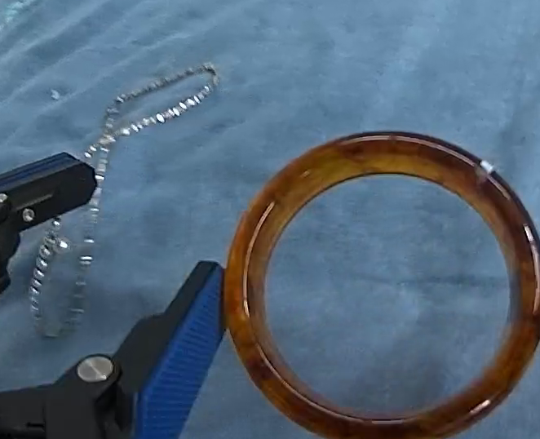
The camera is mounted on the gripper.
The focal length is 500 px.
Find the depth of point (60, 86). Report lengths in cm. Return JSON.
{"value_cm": 31.1}
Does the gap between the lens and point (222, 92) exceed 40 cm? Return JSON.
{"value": false}
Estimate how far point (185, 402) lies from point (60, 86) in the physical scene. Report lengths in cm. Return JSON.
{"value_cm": 27.6}
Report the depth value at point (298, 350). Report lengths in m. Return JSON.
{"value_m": 0.164}
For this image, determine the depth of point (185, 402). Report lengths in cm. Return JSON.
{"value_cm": 9.6}
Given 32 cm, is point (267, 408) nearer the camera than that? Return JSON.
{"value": true}
